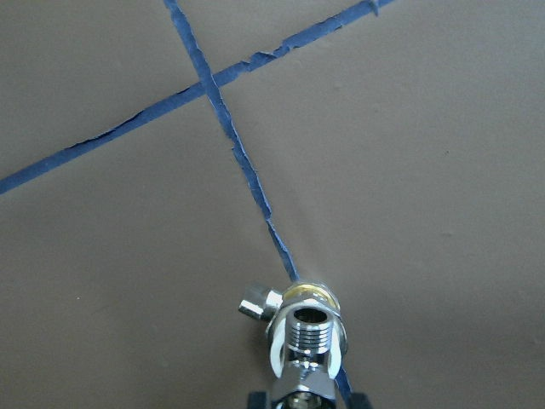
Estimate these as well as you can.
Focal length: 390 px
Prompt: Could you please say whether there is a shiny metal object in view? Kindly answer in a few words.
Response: Yes, there is.

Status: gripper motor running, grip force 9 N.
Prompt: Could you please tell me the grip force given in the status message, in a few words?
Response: 9 N

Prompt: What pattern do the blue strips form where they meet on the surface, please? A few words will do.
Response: A cross shape

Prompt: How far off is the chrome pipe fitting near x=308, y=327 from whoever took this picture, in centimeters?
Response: roughly 17.6 cm

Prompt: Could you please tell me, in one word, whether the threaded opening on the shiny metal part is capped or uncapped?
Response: Uncapped

